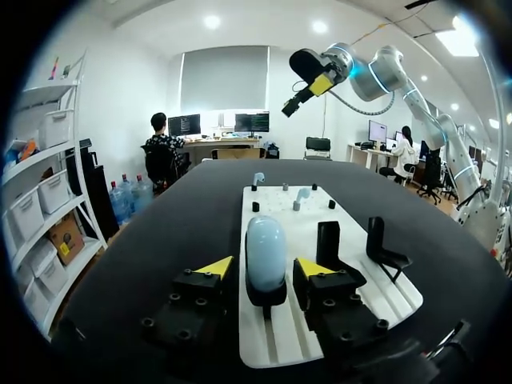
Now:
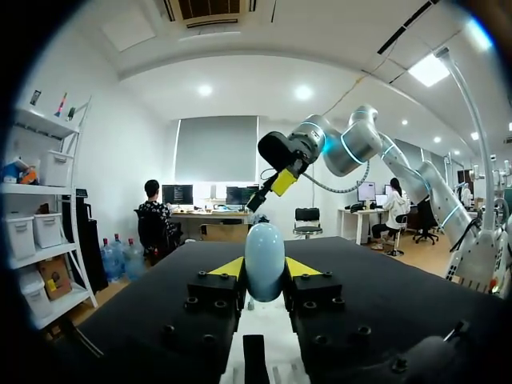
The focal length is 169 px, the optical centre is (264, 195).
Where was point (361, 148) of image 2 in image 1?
[388, 78]
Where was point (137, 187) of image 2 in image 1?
[142, 124]
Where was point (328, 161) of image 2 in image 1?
[355, 84]
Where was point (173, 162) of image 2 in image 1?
[178, 95]
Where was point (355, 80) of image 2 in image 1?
[377, 25]
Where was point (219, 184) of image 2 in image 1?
[227, 112]
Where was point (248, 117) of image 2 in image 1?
[258, 47]
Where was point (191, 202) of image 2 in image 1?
[199, 131]
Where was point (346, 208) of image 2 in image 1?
[357, 144]
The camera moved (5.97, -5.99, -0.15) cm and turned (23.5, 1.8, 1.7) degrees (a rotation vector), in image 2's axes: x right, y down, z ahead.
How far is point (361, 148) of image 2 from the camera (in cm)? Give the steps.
In image 1: (388, 78)
Lens distortion: too large to triangulate
Estimated depth ≈ 36.1 cm
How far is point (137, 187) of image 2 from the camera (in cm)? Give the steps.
In image 1: (142, 124)
Lens distortion: too large to triangulate
Estimated depth ≈ 198.6 cm
